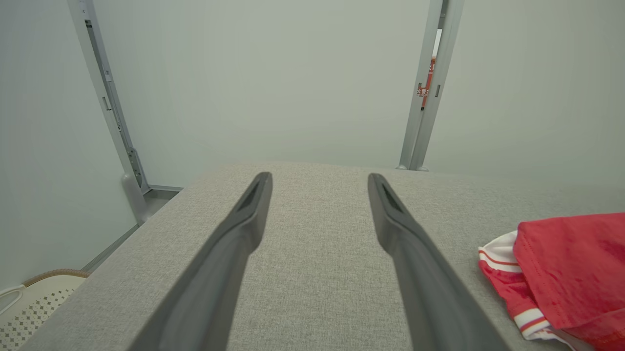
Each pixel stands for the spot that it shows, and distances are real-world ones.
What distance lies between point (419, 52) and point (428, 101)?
13.8 centimetres

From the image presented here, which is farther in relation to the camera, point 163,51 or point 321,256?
point 163,51

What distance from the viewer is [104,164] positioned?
0.608 metres

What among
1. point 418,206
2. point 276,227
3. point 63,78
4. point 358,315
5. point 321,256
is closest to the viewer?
point 358,315

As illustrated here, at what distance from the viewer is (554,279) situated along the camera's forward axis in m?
0.210

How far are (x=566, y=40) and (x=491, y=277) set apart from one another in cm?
72.9

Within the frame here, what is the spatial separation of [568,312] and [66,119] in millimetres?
859

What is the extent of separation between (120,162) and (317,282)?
0.700 metres

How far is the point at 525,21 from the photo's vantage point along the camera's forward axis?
0.568m

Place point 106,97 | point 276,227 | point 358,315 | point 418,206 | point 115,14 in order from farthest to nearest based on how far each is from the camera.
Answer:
point 115,14 > point 106,97 > point 418,206 > point 276,227 > point 358,315

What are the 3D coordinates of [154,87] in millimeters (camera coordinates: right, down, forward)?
(-508, -264, 762)

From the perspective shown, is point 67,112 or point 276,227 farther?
point 67,112

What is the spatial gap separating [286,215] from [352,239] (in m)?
0.097

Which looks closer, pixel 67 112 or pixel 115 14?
pixel 67 112

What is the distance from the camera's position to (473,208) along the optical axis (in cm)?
35.0

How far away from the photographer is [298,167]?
481mm

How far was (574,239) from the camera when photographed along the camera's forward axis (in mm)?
221

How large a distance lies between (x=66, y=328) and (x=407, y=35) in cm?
80.8

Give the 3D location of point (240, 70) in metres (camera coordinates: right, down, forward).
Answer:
(-0.210, -0.291, 0.710)

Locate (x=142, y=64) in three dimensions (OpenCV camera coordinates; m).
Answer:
(-0.528, -0.327, 0.732)

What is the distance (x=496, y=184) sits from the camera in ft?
1.415

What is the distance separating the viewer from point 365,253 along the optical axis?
10.72 inches

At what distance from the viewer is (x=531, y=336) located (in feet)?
0.627
